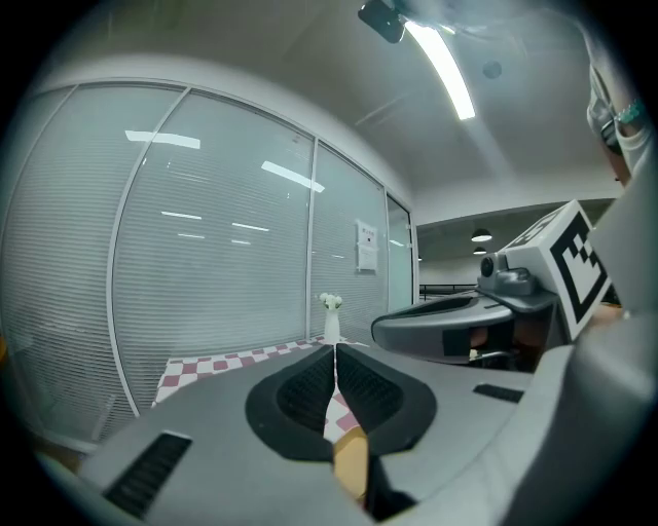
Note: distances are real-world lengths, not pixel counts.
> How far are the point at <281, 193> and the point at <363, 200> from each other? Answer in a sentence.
A string stretched from the point at <281, 193> to the point at <363, 200> would measure 0.89 metres.
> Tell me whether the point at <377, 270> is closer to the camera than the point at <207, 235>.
no
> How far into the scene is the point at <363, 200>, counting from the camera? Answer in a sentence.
The point at <363, 200> appears at a camera distance of 1.50 metres.
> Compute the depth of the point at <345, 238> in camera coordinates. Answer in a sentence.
In this image, the depth of the point at <345, 238> is roughly 1.28 metres.
